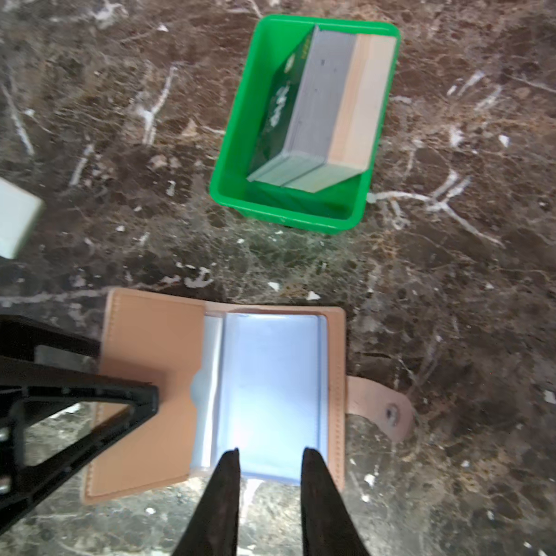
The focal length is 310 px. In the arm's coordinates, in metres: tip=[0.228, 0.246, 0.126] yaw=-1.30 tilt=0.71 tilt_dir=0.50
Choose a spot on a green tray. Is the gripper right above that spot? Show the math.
Green tray: pixel (278, 35)
Spot straight below the gripper: (295, 413)
Gap right in the picture ≈ -0.005 m
Gap up in the picture ≈ 0.238 m
Picture right, in the arm's axes = (cos(yaw), sin(yaw)) = (cos(-1.30), sin(-1.30)) = (0.267, -0.964)
Picture up, in the arm's axes = (-sin(yaw), cos(yaw)) = (0.964, 0.267)
Move = gap right × picture right + gap up × picture up = -0.005 × (0.267, -0.964) + 0.238 × (0.964, 0.267) = (0.228, 0.068) m
New position = tip + move = (0.228, 0.246) + (0.228, 0.068) = (0.456, 0.314) m
Length of the move = √(0.228² + 0.068²) = 0.238 m
Lined up (within 0.02 m)? 0.238 ≥ 0.02, so no
